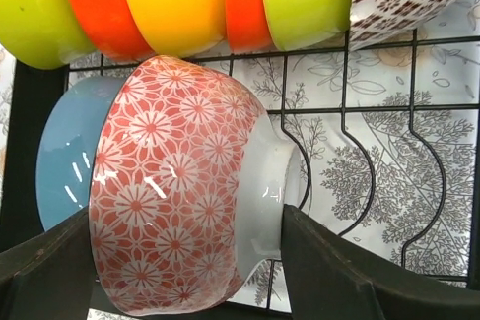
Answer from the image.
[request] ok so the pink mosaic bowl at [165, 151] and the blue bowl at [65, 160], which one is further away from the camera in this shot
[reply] Farther: the blue bowl
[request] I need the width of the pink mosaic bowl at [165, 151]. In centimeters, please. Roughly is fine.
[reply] Something like 7 cm.
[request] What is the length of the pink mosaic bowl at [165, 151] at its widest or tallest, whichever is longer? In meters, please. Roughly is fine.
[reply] I'd guess 0.10 m.
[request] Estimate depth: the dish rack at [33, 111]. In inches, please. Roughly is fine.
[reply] Approximately 11 in.
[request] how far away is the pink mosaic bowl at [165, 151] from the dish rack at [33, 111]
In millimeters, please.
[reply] Close to 190 mm.
